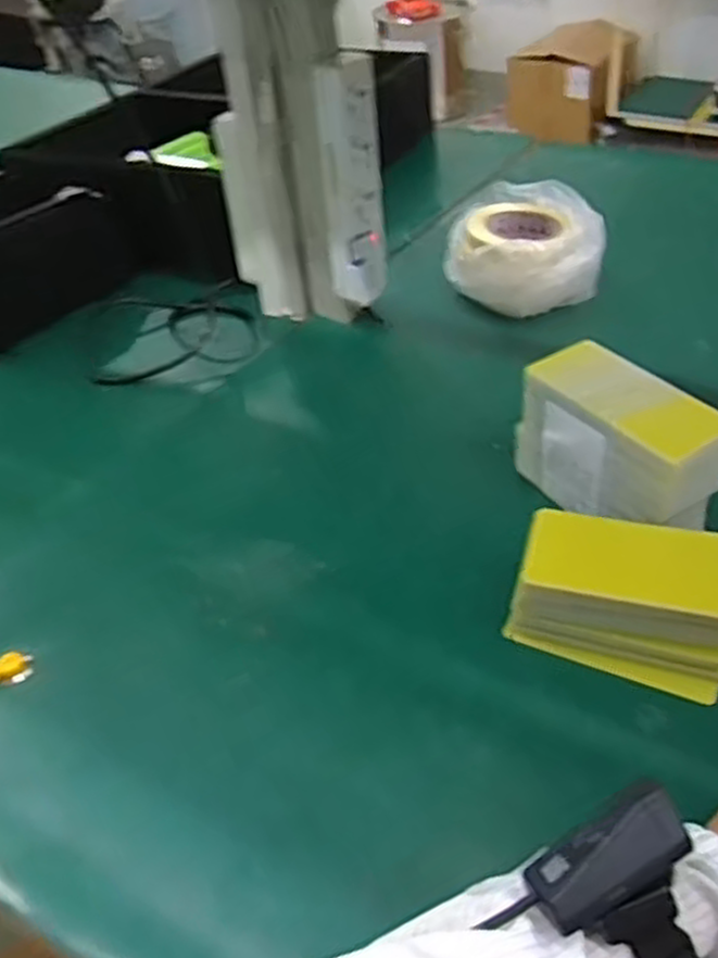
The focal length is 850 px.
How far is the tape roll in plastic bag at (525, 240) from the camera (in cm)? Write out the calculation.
Edges: (445, 248), (606, 248)
Physical size ≈ 17.5 cm
Size in the image = 606 − 445 = 161 px
Depth = focal length × physical size ÷ size in the image = 850 × 17.5 ÷ 161 = 92.4 cm
